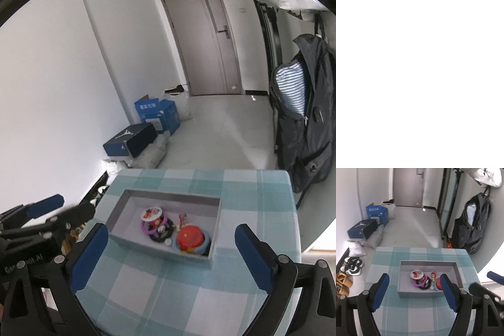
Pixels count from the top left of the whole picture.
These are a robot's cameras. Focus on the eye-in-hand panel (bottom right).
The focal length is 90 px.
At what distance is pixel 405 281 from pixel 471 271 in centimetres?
27.6

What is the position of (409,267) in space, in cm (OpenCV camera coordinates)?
(-3.2, 4.8, 27.0)

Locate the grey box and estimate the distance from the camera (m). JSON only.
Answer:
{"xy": [457, 270], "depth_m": 0.253}

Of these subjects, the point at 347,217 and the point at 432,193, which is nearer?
the point at 347,217

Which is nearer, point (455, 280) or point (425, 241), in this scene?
point (455, 280)

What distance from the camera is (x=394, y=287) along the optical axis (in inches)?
9.67

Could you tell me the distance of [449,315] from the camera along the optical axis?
19.9 cm

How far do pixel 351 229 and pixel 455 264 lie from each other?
105.4cm

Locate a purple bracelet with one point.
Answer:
(414, 283)

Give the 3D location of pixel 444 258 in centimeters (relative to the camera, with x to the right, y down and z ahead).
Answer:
(10.3, 2.8, 35.6)

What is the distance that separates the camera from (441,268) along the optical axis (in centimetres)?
28.9

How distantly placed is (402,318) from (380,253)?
26.2 centimetres

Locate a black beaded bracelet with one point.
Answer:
(426, 287)

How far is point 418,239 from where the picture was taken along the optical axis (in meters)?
1.134

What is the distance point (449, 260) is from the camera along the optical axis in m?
0.354

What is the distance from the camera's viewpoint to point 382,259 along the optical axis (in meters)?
0.311

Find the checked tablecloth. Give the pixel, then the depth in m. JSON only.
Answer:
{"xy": [421, 315], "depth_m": 0.196}

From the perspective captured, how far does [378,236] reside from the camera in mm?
935

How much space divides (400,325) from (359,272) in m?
0.700

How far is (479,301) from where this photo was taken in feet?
0.209

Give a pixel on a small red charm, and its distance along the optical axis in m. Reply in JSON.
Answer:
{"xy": [433, 274], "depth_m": 0.278}

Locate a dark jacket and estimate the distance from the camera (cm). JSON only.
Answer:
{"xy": [473, 228], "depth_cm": 43.4}

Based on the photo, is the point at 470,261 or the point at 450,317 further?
the point at 470,261
